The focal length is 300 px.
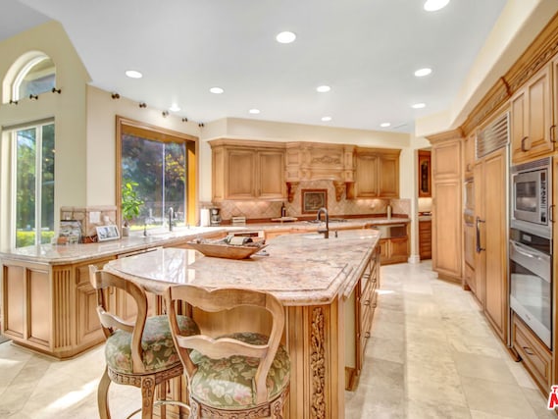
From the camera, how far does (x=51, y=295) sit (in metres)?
2.46

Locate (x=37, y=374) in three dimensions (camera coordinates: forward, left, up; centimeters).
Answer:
(233, 188, -128)

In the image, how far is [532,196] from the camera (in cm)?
205

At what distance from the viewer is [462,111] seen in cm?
367

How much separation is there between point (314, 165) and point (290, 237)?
274 centimetres

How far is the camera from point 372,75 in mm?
3249

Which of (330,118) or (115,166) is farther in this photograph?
(330,118)

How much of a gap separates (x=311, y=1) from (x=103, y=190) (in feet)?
9.63

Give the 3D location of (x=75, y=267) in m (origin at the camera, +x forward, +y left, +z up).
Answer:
(2.53, 1.73, -0.49)

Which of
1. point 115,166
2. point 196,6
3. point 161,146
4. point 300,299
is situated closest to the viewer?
point 300,299

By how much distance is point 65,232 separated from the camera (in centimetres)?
319

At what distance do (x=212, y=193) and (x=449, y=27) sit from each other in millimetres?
3935

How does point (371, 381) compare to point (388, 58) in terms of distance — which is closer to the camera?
point (371, 381)

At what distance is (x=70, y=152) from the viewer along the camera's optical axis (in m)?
3.36

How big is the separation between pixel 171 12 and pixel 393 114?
374cm

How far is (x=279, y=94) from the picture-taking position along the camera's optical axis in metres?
3.84

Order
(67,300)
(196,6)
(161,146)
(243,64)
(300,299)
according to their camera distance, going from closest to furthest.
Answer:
(300,299) → (196,6) → (67,300) → (243,64) → (161,146)

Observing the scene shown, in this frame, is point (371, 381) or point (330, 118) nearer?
point (371, 381)

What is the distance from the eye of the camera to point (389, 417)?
5.92 ft

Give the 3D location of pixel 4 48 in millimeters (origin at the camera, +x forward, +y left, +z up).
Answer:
(3855, 3540, 2074)

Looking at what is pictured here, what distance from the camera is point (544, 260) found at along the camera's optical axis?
1.89 meters

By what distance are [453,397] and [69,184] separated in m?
4.11

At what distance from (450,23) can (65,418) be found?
3847 millimetres
